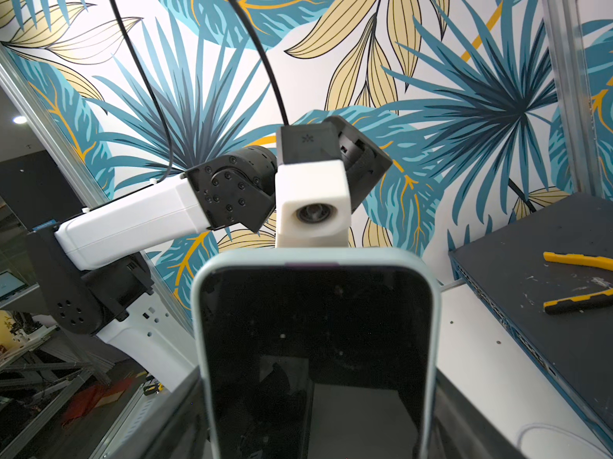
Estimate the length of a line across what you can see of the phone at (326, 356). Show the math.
Actual size: about 7.1 cm
Edge pixels: (198, 356), (435, 356)
Size in the image = 435 - 198 = 237 px
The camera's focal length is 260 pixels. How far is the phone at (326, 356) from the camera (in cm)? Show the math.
Distance from the camera = focal length * actual size / size in the image = 260 * 7.1 / 237 = 7.8 cm
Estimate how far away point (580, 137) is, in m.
0.527
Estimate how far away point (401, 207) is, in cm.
61.1
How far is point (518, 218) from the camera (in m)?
0.615
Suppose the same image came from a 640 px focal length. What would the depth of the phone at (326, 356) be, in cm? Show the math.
Distance from the camera = focal length * actual size / size in the image = 640 * 7.1 / 237 = 19.2 cm
